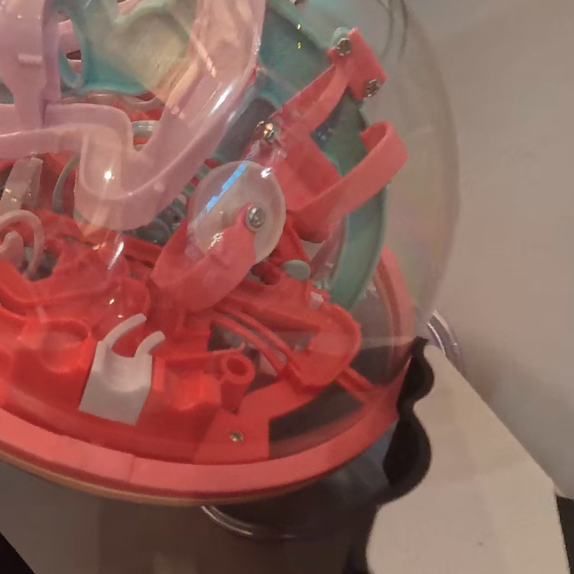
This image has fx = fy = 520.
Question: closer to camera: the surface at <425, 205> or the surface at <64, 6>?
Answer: the surface at <64, 6>

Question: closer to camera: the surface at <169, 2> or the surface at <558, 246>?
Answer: the surface at <169, 2>

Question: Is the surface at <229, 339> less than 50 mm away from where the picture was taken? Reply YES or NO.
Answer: NO

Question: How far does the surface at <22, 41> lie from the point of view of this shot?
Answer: 86 mm

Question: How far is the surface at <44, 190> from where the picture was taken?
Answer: 88 mm

